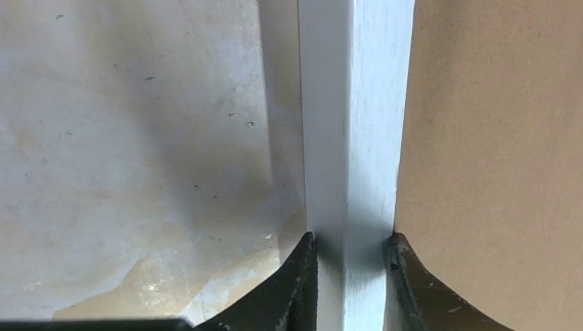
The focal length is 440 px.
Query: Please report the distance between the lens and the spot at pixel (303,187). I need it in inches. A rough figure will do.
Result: 6 inches
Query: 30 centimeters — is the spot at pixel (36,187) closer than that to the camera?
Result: yes
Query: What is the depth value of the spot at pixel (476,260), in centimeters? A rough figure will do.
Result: 18 centimeters
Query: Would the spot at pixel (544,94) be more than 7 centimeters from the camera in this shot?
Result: yes
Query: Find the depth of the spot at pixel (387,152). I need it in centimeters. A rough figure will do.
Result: 12 centimeters
